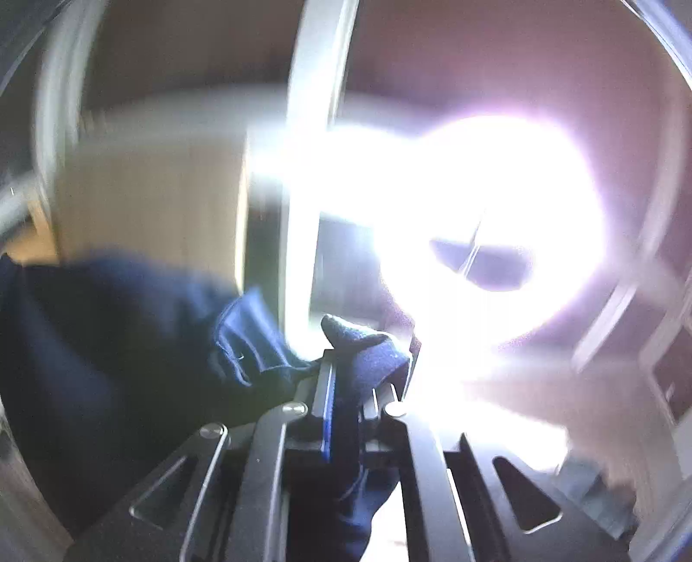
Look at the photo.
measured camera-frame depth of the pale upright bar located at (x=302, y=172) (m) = 0.41
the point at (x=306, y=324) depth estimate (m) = 0.67
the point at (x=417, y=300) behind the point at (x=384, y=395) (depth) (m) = 0.32
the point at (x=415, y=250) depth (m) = 0.42
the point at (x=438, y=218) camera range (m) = 0.40
